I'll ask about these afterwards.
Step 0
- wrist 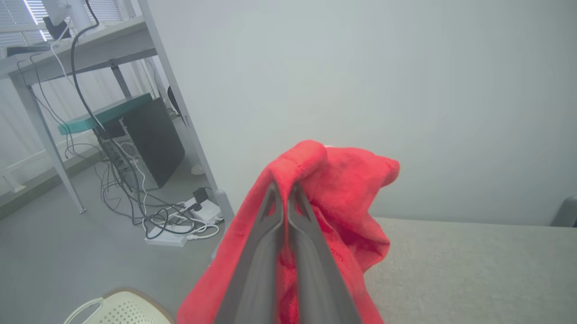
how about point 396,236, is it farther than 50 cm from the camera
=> no
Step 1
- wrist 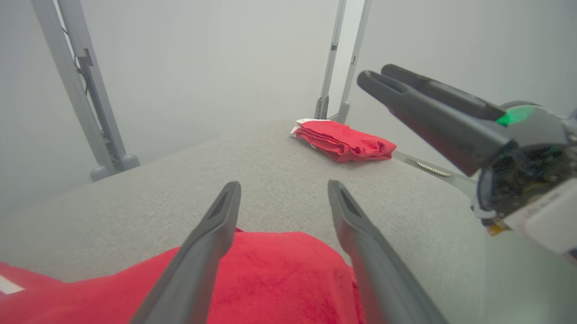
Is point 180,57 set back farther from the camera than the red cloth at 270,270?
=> yes
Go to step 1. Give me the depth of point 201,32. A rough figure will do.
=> 59 cm
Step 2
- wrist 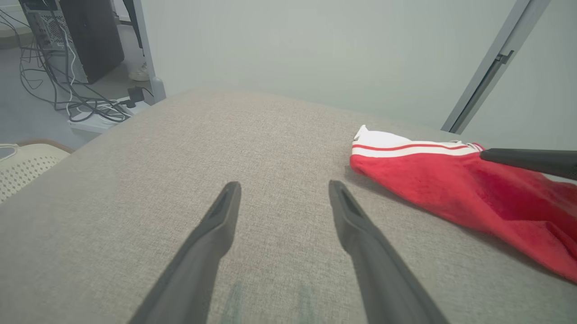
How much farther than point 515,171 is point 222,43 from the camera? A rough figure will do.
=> 43 cm
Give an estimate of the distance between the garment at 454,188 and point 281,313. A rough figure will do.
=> 19 cm
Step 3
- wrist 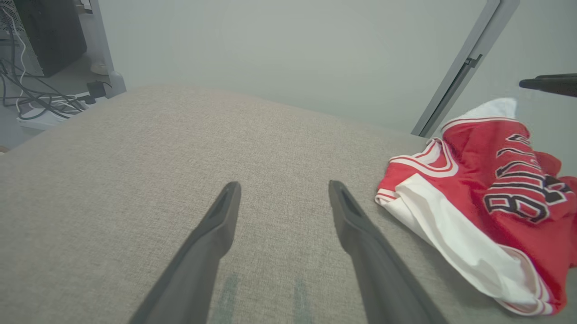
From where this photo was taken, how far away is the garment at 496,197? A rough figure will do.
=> 22 cm
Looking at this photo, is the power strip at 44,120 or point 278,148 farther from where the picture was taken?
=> the power strip at 44,120
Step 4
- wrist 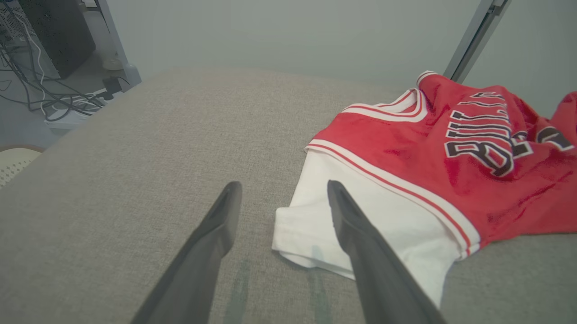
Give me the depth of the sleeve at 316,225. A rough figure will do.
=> 16 cm
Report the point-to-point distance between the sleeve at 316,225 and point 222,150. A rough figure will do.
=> 12 cm
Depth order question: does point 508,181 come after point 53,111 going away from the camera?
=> no
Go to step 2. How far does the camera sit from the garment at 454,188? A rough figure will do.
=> 21 cm
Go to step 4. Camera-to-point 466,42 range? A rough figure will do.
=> 56 cm
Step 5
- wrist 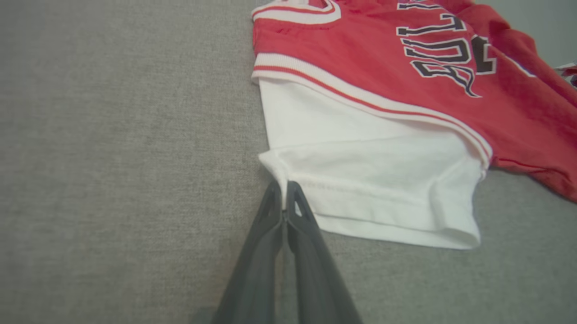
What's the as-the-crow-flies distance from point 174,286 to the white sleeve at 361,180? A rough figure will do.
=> 10 cm
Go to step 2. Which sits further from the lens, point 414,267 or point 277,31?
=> point 277,31
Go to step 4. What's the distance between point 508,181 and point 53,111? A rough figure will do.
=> 142 cm
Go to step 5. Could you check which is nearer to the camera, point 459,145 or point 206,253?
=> point 206,253
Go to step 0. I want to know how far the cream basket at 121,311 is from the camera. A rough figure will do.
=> 61 cm
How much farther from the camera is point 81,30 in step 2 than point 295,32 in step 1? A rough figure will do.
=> 27 cm
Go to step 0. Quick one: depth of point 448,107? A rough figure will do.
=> 46 cm
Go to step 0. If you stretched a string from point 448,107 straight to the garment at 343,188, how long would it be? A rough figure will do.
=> 48 cm
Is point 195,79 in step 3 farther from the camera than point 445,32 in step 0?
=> yes
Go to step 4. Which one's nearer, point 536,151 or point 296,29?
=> point 536,151
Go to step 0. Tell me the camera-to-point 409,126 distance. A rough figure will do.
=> 50 cm
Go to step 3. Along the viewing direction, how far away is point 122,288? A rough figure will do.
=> 14 cm
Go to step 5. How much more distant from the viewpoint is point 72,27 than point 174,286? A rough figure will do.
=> 5 cm
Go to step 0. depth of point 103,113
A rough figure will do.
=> 106 cm
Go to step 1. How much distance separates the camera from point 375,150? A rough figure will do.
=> 40 cm
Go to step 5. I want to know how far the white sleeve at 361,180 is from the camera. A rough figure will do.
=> 12 cm
